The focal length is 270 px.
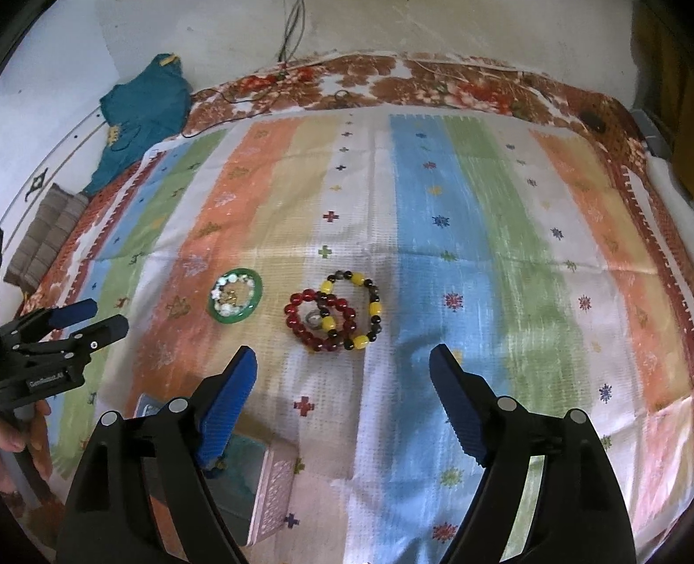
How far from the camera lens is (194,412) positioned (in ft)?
0.23

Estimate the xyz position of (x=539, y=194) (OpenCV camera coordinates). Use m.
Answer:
(0.317, -0.145, 0.347)

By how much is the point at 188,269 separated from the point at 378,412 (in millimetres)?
309

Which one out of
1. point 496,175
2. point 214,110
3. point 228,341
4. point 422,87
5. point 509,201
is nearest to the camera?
point 228,341

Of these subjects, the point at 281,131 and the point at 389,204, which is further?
the point at 281,131

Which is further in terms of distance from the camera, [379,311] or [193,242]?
[193,242]

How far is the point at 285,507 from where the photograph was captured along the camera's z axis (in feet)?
0.56

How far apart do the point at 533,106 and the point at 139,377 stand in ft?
3.27

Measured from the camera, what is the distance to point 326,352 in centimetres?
25.7

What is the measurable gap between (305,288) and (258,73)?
2.874ft

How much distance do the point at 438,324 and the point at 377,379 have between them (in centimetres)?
8.2

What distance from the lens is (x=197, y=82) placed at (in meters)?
0.73

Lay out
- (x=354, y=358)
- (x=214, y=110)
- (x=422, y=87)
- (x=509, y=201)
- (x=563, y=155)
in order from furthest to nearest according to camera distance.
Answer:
(x=214, y=110) > (x=422, y=87) > (x=563, y=155) > (x=509, y=201) > (x=354, y=358)

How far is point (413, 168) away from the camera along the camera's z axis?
392 millimetres

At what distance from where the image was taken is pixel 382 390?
0.755ft

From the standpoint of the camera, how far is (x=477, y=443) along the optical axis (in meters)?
0.07

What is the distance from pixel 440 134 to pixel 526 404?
47.8 cm

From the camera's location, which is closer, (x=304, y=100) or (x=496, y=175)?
(x=496, y=175)

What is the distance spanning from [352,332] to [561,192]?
0.44 metres

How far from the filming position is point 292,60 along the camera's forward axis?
678 millimetres

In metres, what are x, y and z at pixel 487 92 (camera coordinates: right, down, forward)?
(0.376, -0.507, 0.521)

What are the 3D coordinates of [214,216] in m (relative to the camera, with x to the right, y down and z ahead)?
(-0.212, -0.105, 0.389)

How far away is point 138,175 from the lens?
21.98 inches
